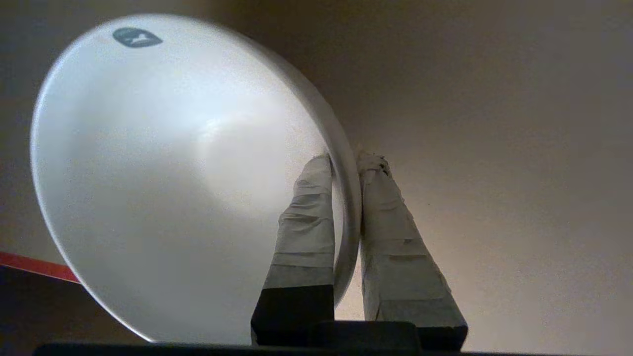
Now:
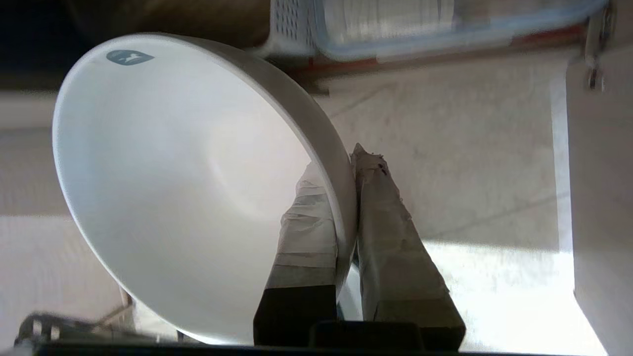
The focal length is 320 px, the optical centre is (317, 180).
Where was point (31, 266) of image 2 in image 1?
out of view
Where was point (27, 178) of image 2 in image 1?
out of view
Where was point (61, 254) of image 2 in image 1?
out of view
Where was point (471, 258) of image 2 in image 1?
out of view
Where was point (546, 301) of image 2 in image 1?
out of view
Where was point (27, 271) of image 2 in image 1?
out of view
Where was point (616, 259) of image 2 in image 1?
out of view
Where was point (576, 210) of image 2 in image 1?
out of view
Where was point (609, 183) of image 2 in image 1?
out of view
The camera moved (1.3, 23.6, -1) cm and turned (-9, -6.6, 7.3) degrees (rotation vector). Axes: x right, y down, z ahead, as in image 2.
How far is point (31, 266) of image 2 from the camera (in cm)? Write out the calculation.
In image 1: out of view, so can't triangulate
Depth by eye ≈ 94.4 cm
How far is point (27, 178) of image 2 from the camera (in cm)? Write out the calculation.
In image 1: out of view, so can't triangulate
Depth by eye ≈ 92.8 cm
